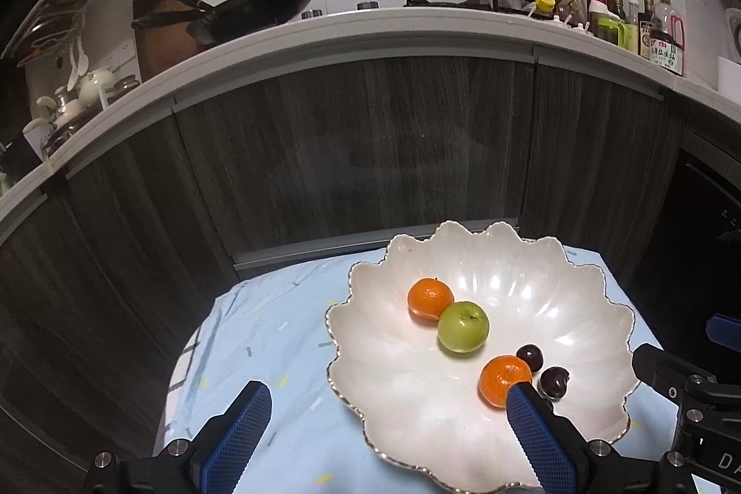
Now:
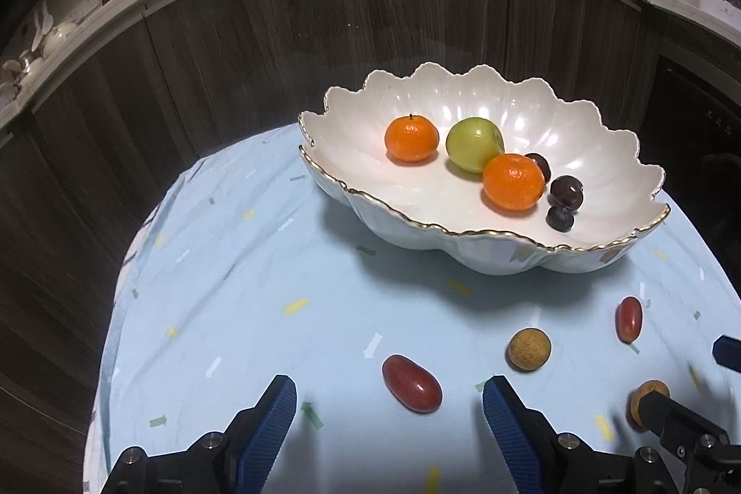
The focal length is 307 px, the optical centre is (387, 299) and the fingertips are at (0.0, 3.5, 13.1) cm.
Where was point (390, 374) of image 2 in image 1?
out of view
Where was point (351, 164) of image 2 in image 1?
[368, 349]
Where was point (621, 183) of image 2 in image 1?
[606, 371]
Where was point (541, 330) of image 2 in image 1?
out of view
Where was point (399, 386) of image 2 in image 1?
out of view
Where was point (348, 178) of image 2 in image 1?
[363, 371]
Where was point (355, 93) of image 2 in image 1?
[378, 265]
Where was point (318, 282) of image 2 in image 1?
[341, 462]
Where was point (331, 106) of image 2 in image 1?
[354, 286]
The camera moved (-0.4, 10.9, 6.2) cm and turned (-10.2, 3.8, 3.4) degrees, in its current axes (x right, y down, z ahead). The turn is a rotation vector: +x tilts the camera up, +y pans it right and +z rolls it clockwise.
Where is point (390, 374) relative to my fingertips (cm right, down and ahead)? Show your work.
Same point in image 1: out of view, so can't triangulate
Estimated depth ≈ 14.4 cm
Right of the camera = (x − centre x) × depth / focal length = (390 − 387) × 14.4 / 307 = 0.1 cm
Down from the camera = (y − centre y) × depth / focal length = (374 − 299) × 14.4 / 307 = 3.5 cm
Offset = (right, down, depth) − fingertips = (0.1, 3.5, 14.4) − (0.0, 3.5, 13.1) = (0.1, 0.0, 1.3) cm
Would the fingertips close on that exact spot? maybe
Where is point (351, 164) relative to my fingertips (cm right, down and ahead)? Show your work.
Same point in image 1: (368, 349)
Lens distortion: too large to triangulate
Estimated depth ≈ 22.5 cm
Right of the camera ≈ -2.9 cm
Down from the camera ≈ -10.7 cm
Offset = (right, down, depth) − fingertips = (-2.9, -10.7, 22.5) − (0.0, 3.5, 13.1) = (-2.9, -14.2, 9.4) cm
Would the fingertips close on that exact spot? no
